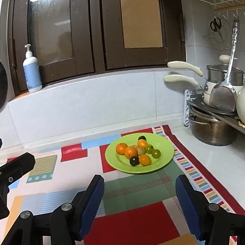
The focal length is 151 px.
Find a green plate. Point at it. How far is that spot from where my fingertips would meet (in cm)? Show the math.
Where the fingertips would meet: at (141, 178), depth ≈ 12.9 cm
Green plate: at (163, 158), depth ≈ 44.5 cm
Forward = object depth − fingertip depth = 44.5 − 12.9 = 31.6 cm
Right of the fingertips ≈ 6.9 cm
Down from the fingertips ≈ 2.8 cm
Straight-line distance = √(forward² + right² + down²) = √(31.6² + 6.9² + 2.8²) = 32.5 cm
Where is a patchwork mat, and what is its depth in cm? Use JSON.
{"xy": [133, 213], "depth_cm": 29.9}
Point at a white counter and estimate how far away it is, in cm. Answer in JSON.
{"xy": [222, 164], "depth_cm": 40.9}
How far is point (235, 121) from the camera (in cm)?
37.8
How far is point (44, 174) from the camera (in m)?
0.42
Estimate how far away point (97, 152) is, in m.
0.52
